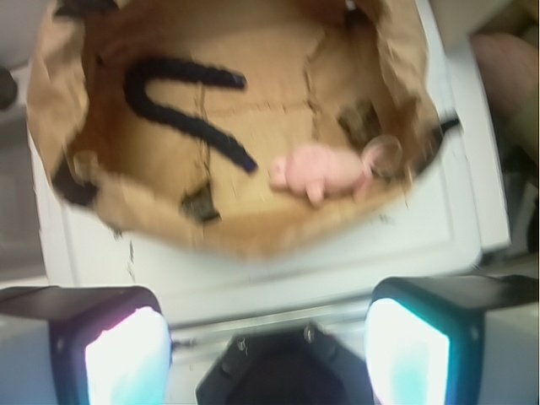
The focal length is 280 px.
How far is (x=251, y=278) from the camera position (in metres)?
0.26

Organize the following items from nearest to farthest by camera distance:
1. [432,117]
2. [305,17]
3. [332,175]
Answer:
[432,117], [332,175], [305,17]

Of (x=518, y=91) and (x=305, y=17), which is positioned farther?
(x=518, y=91)

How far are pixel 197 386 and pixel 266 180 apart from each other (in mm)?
210

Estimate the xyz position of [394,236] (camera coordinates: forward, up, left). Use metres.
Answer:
(0.255, -0.028, -0.128)

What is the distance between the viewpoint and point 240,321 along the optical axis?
254mm

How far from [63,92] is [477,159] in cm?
34.7

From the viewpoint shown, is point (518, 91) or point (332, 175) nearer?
point (332, 175)

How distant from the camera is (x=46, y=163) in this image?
0.14 meters

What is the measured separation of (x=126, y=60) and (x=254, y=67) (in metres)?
0.12

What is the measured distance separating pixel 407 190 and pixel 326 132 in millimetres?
139

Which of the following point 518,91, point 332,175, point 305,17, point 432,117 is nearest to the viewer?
point 432,117

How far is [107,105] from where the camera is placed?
0.845 ft

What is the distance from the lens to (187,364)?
262 mm

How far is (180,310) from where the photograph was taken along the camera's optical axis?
0.26 meters

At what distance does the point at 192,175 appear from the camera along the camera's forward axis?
256mm

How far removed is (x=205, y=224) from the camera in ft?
0.81

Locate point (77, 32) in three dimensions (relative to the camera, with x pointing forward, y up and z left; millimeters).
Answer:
(156, 106, 109)

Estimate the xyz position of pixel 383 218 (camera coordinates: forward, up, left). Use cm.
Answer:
(25.5, -1.1, -11.8)

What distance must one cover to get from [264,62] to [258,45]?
1.7cm

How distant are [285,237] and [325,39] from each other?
0.677 feet

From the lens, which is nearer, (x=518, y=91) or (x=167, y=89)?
(x=167, y=89)

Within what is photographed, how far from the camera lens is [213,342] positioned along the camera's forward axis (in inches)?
10.01
